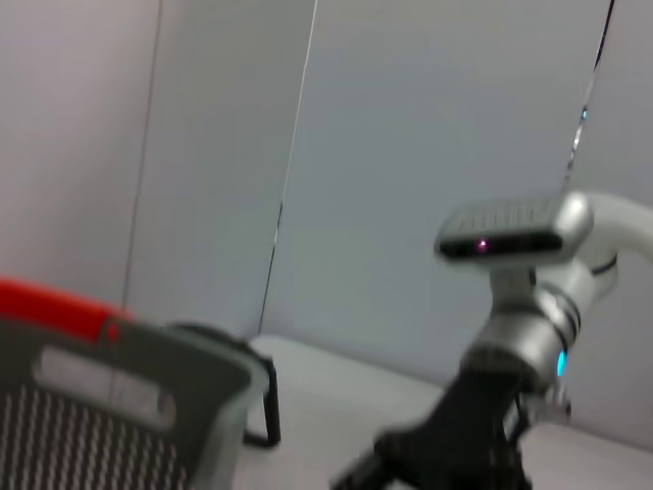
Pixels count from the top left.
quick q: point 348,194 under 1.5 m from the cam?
yes
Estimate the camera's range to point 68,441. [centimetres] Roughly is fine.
around 41 cm
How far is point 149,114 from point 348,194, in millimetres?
around 390 mm
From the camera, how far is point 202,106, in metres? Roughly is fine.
around 0.66 m
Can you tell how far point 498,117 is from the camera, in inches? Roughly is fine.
around 33 in
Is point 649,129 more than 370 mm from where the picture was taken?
yes
